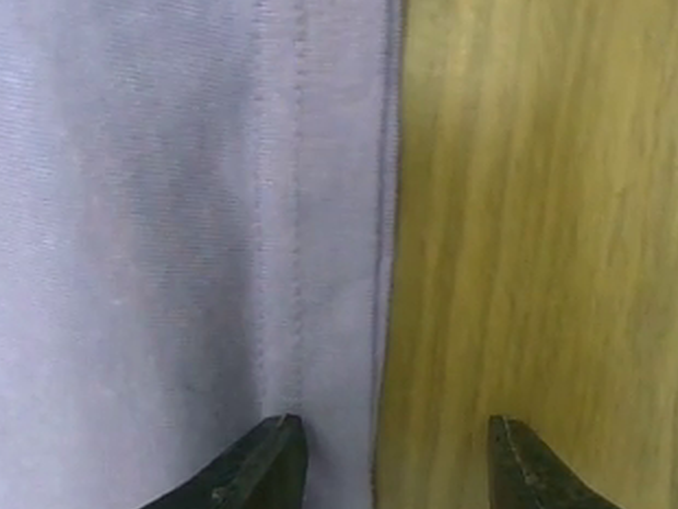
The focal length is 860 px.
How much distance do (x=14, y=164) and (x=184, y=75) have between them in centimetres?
3.2

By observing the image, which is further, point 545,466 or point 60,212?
point 60,212

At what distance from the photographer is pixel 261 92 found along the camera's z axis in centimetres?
13.6

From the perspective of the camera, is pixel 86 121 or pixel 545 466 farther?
pixel 86 121

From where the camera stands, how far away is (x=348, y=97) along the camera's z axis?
0.439 ft

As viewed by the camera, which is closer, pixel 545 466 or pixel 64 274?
pixel 545 466

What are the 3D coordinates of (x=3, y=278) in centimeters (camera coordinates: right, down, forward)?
(-5.6, 0.4, 14.9)

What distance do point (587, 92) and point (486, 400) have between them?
5.3cm

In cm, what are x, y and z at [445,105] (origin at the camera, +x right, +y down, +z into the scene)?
(1.6, -2.2, 13.2)

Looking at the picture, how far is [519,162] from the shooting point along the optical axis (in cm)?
13.2

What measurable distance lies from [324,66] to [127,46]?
0.030 metres

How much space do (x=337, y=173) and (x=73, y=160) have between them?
0.137ft

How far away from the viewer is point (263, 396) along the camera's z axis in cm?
15.0

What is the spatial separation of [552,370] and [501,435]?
1.9 centimetres

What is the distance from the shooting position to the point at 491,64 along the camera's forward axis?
129mm

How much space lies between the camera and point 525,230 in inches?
5.29

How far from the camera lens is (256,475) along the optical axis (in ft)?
0.367

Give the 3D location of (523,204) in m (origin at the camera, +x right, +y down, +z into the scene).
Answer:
(0.029, -0.008, 0.133)

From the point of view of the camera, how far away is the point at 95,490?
157 mm

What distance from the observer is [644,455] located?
5.49 inches
